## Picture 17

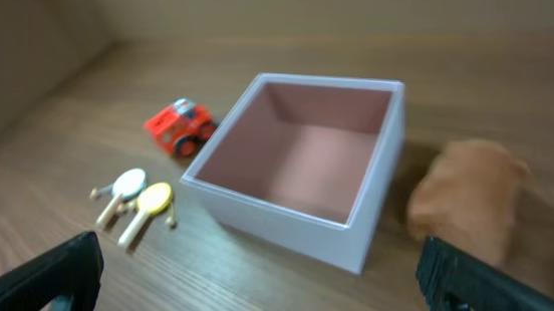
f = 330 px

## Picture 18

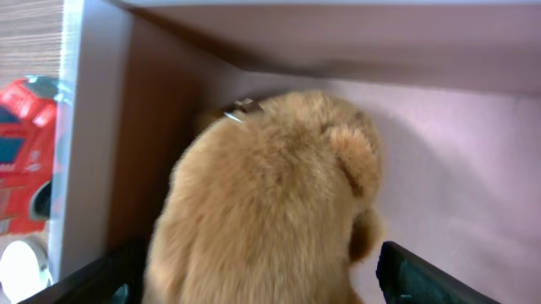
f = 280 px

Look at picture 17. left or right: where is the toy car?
left

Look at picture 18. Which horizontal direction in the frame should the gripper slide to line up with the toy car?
left

